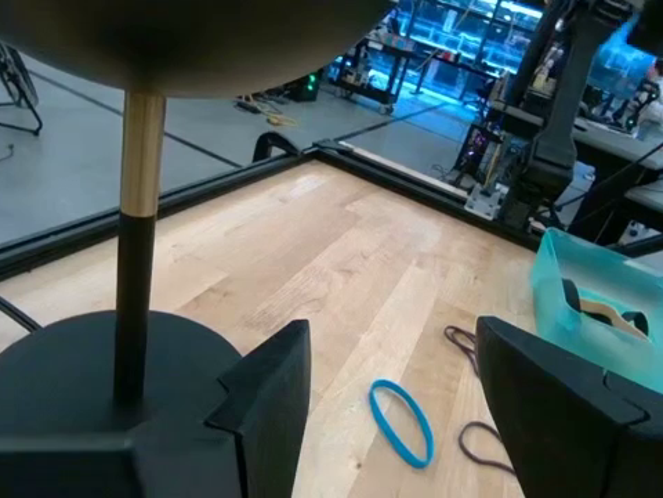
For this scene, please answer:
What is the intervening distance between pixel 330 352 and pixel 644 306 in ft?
1.617

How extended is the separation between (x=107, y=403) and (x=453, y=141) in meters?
4.797

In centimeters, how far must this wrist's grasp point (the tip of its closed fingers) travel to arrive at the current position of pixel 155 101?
12.7

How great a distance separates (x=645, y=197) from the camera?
3.410 ft

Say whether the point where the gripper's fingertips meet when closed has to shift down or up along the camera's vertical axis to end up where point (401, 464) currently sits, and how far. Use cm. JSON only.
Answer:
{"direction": "down", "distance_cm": 12.3}

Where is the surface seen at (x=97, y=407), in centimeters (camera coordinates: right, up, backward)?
(-12.5, -8.4, -24.1)

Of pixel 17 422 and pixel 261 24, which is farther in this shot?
pixel 17 422

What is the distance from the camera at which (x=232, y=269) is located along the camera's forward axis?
1.444 ft

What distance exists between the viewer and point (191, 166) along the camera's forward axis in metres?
2.779

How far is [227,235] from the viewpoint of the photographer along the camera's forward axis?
19.43 inches

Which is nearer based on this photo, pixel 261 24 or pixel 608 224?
pixel 261 24

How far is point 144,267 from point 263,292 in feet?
0.680

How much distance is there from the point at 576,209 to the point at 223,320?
1060 millimetres

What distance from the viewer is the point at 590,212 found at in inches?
43.46

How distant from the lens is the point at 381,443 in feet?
0.999

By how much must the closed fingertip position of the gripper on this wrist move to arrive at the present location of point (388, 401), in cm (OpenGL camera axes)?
(3.0, -9.7, -23.1)

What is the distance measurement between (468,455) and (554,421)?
0.916 feet

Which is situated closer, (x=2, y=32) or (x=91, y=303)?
(x=2, y=32)

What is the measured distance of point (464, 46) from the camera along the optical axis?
463.9 centimetres

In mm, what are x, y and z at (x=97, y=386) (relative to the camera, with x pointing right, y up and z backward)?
(-130, -77, -252)

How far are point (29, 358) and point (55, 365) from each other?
0.049ft

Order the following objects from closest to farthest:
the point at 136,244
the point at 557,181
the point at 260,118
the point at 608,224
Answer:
the point at 136,244
the point at 557,181
the point at 608,224
the point at 260,118

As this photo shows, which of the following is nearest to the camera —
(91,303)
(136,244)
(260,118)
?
(136,244)

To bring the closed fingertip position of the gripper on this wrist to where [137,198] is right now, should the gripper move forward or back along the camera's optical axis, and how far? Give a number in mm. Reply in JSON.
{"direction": "forward", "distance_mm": 86}

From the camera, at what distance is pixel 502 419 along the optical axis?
90 millimetres

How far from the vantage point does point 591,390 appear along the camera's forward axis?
2.58 inches

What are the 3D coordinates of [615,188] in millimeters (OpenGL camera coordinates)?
(704, 149, -1077)
